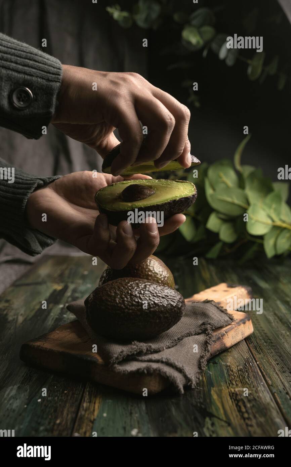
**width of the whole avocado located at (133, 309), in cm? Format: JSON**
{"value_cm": 6}

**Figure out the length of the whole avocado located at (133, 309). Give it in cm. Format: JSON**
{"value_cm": 10}

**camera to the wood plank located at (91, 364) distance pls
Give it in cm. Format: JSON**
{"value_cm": 66}

